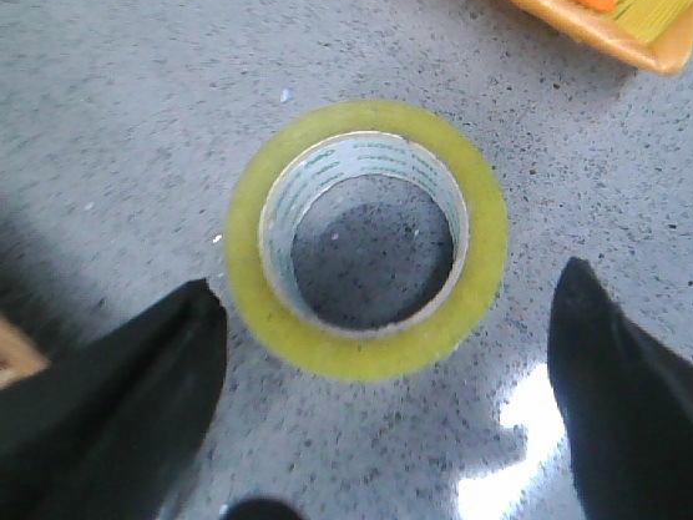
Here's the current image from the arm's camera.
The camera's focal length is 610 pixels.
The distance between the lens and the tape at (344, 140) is 0.251 meters.
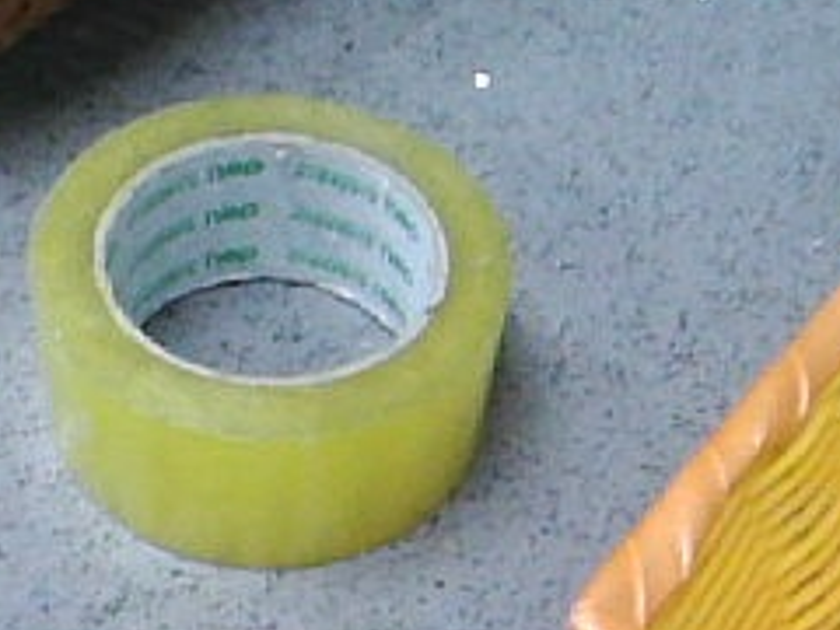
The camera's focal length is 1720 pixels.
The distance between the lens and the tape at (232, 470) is 0.370 meters.
